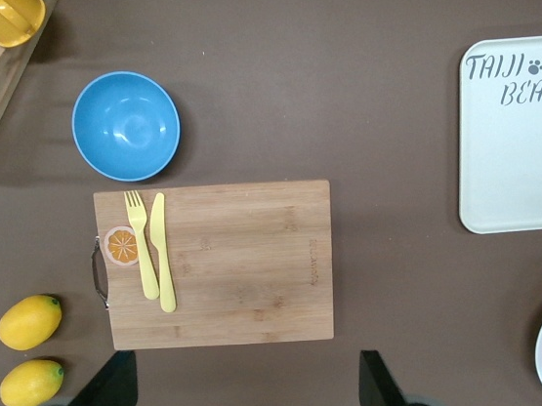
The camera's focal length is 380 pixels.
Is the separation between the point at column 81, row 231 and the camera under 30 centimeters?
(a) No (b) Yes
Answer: (a)
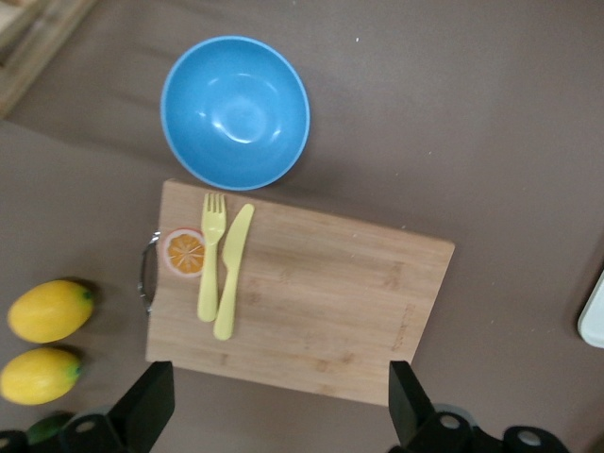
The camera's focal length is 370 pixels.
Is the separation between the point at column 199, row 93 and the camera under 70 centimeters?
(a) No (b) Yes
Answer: (b)
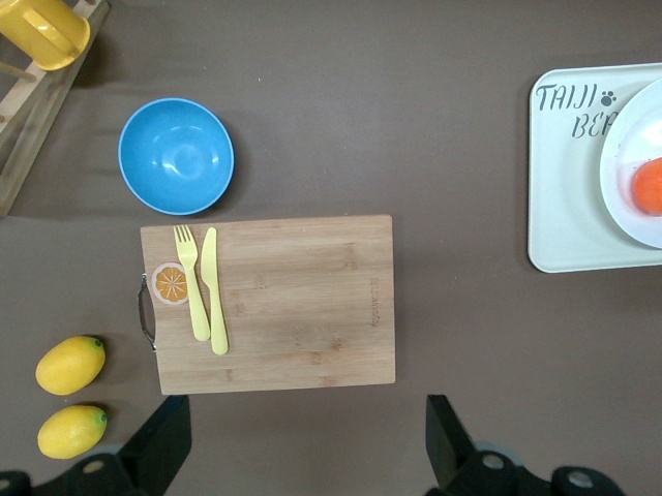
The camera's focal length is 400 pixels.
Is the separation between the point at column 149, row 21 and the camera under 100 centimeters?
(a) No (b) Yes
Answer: (b)
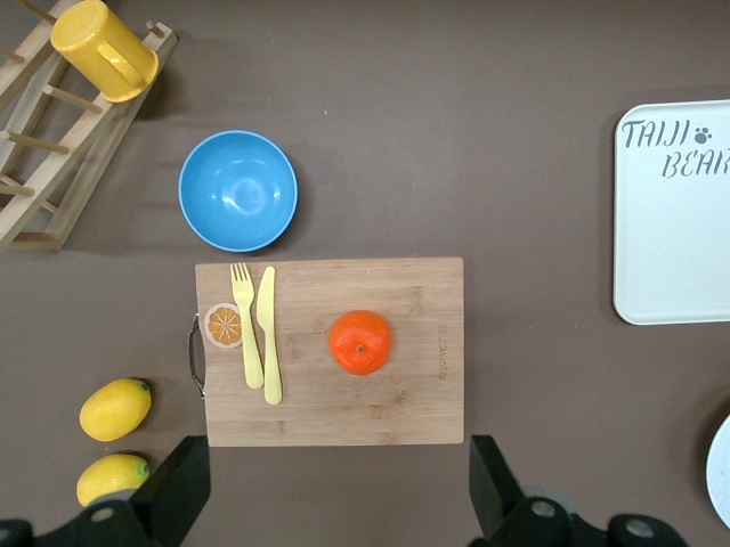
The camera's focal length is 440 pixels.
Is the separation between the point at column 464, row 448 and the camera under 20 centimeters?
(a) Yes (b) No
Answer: (b)
